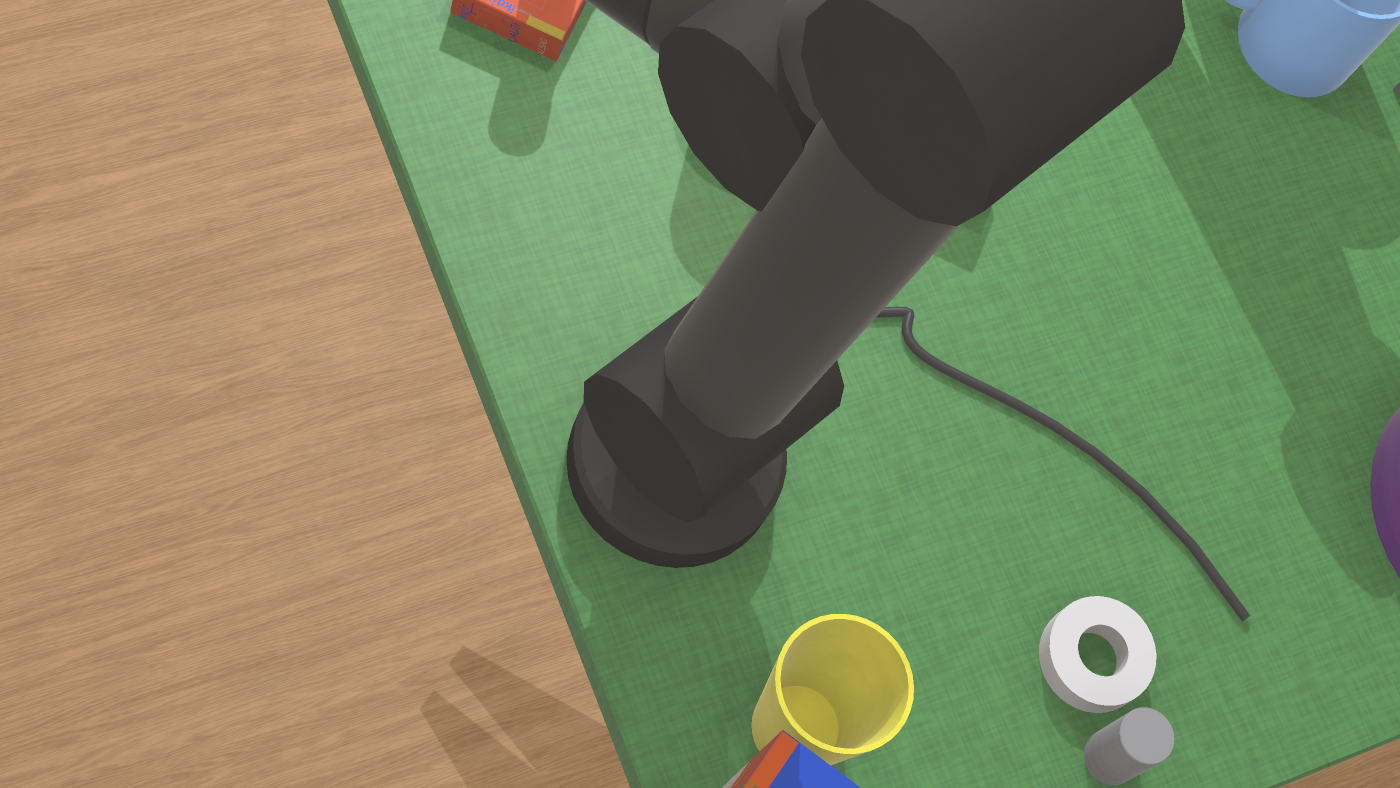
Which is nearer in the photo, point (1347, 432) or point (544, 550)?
point (544, 550)

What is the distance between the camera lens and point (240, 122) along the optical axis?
2.370m

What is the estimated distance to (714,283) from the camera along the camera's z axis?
1104 millimetres

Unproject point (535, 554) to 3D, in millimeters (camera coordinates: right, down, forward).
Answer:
(-166, 162, 2264)

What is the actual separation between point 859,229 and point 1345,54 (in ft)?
2.247

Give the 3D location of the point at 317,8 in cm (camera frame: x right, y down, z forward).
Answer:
(-41.5, -41.8, 243.7)

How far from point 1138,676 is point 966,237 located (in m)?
0.306

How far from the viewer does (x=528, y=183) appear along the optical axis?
1.407 metres

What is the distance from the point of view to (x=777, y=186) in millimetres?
999

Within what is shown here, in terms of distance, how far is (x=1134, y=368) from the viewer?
4.746 feet

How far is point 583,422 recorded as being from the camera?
1.318 m

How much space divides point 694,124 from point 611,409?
9.60 inches

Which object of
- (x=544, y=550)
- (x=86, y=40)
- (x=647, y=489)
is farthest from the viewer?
(x=86, y=40)

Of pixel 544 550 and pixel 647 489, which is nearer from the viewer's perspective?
pixel 647 489

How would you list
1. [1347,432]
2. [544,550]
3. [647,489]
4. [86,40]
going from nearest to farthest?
[647,489], [544,550], [1347,432], [86,40]

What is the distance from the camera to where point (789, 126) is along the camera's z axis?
0.960 metres

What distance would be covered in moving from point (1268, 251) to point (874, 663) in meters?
0.447

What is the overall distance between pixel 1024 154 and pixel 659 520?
1.759ft

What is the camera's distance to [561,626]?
224.2 centimetres

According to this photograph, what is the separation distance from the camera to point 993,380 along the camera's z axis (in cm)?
142.3

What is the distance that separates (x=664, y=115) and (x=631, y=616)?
0.335 m

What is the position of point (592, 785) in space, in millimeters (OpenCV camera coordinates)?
(-105, 382, 2190)

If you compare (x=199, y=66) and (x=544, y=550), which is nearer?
(x=544, y=550)
